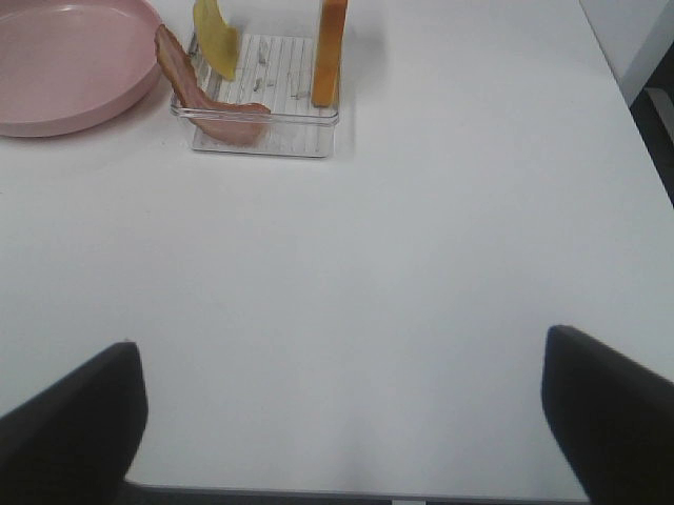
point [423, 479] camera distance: 0.311 meters.
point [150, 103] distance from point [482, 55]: 0.336 meters.
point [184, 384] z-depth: 0.334 meters.
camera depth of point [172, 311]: 0.362 meters.
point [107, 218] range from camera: 0.404 meters.
